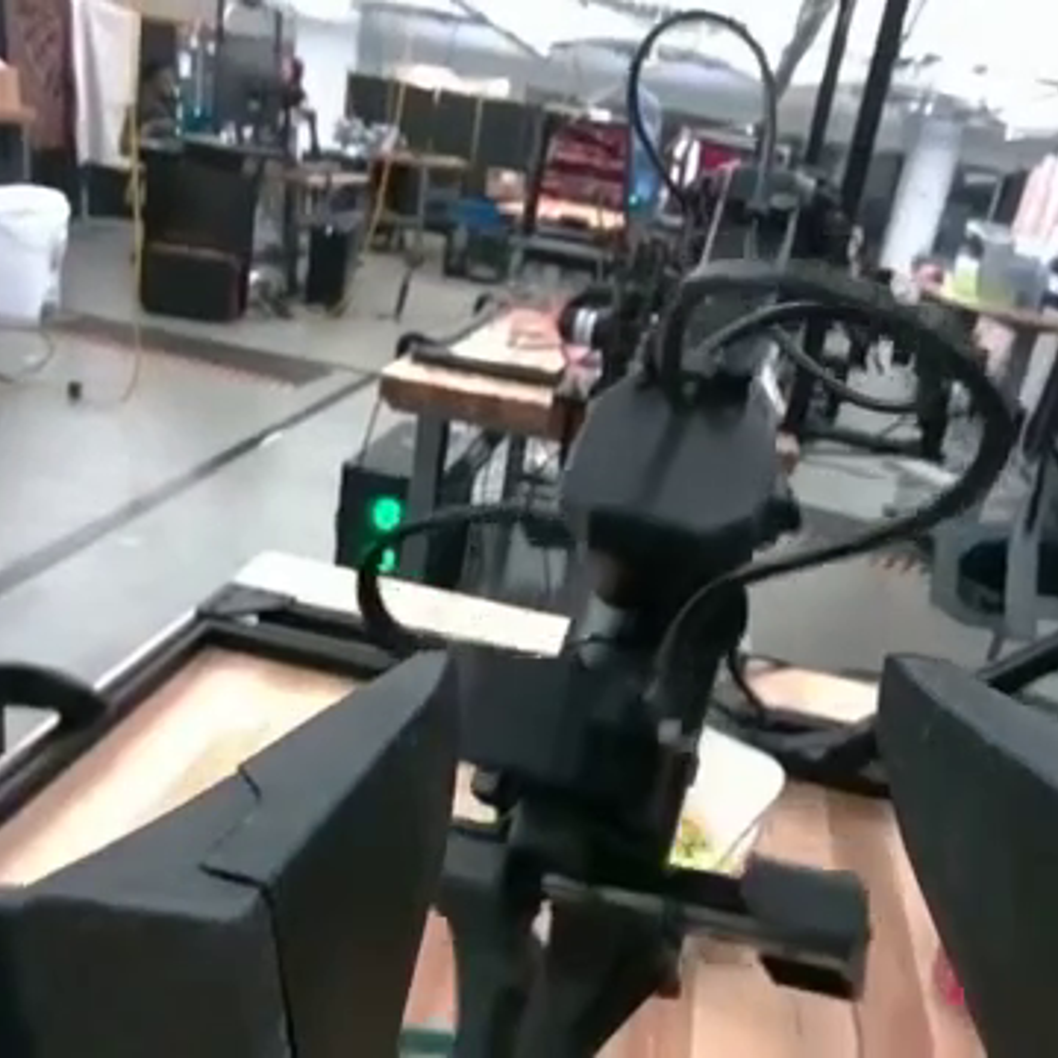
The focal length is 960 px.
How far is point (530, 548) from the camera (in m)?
2.896
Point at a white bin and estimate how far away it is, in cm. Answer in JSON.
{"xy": [22, 207], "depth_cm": 474.4}
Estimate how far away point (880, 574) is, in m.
3.438
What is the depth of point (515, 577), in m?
2.792
